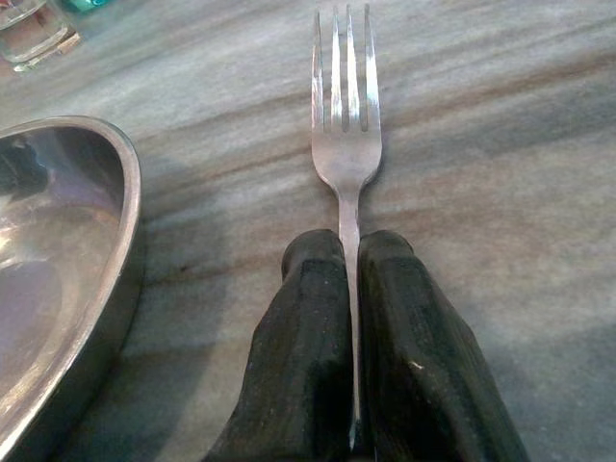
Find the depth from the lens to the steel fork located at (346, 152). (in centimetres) 13.6 cm
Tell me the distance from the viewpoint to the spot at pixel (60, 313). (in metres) 0.125 m
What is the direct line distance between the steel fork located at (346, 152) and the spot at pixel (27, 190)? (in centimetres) 12.6 cm
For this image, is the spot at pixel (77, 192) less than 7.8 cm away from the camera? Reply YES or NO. NO
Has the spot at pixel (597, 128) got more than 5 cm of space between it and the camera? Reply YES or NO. YES
